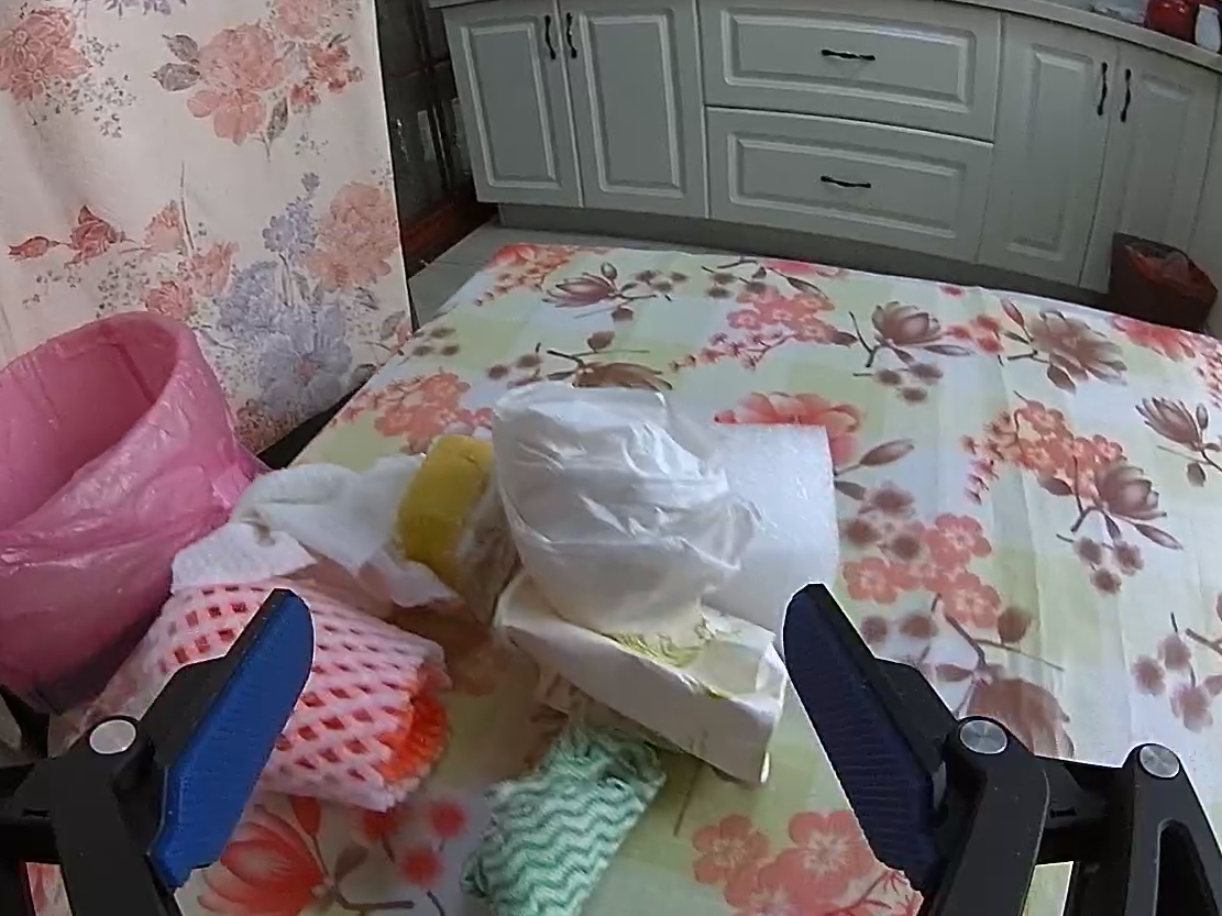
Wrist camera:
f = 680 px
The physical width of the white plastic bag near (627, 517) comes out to 2.7 in.
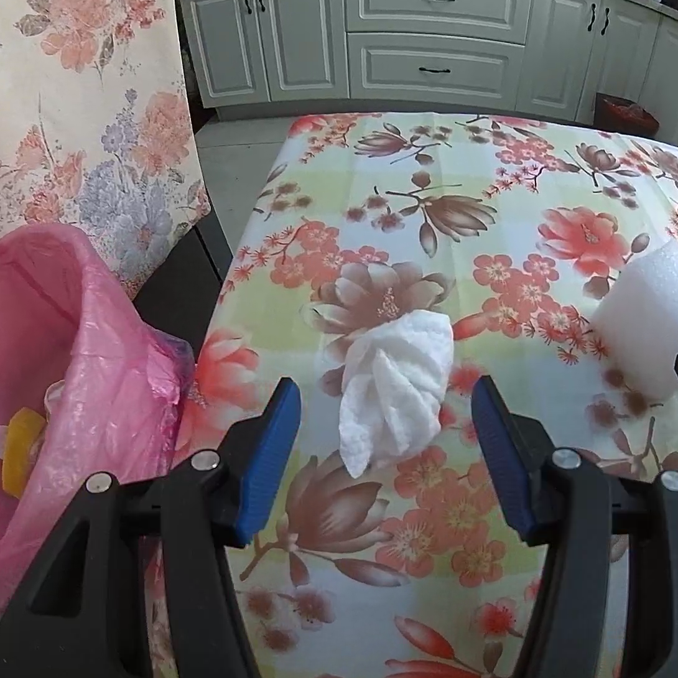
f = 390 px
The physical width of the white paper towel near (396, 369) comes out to 1.7 in.
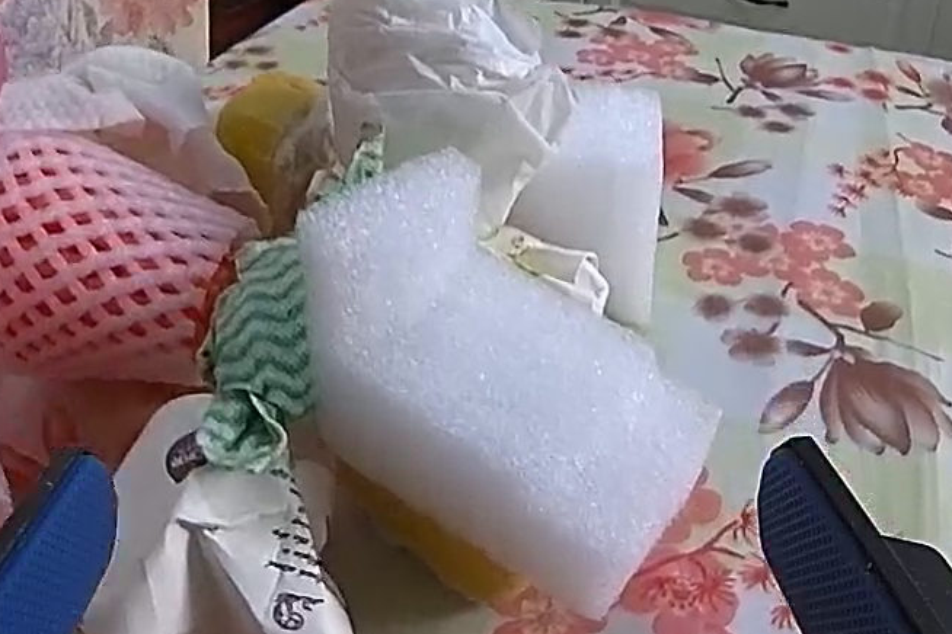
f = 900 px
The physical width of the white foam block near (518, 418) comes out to 2.3 in.
